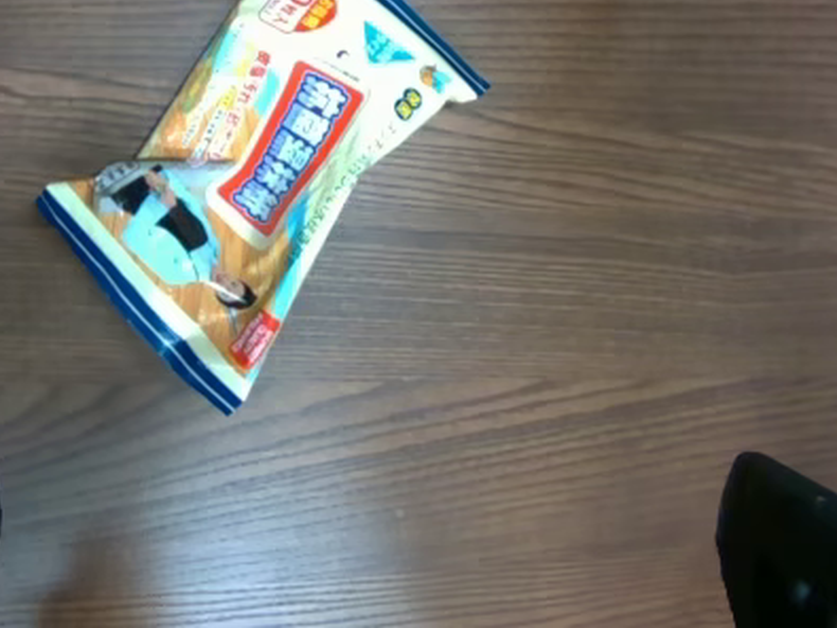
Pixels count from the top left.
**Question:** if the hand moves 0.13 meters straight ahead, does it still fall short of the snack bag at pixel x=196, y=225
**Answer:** Yes.

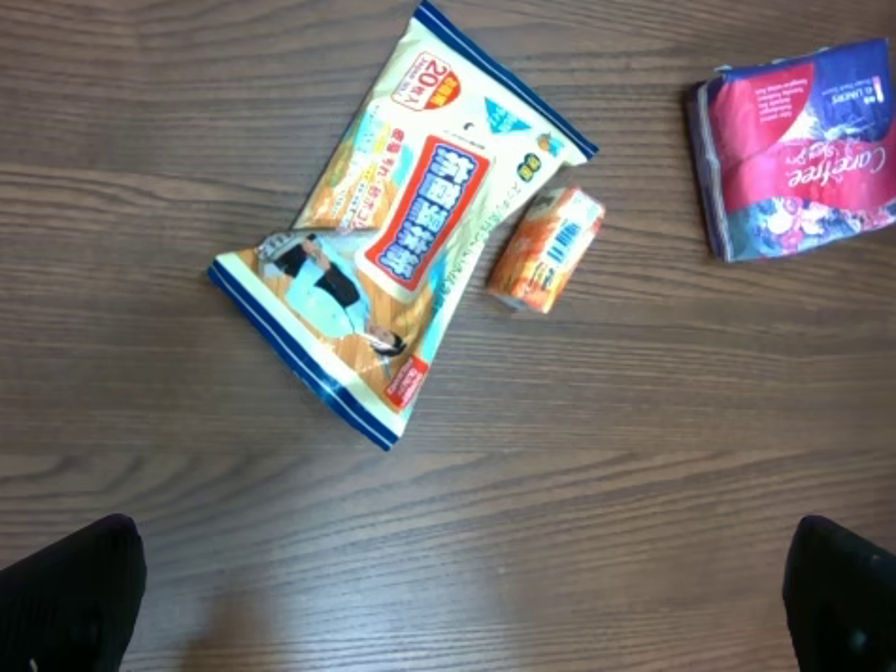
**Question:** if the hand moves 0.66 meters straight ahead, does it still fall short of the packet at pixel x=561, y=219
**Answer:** No.

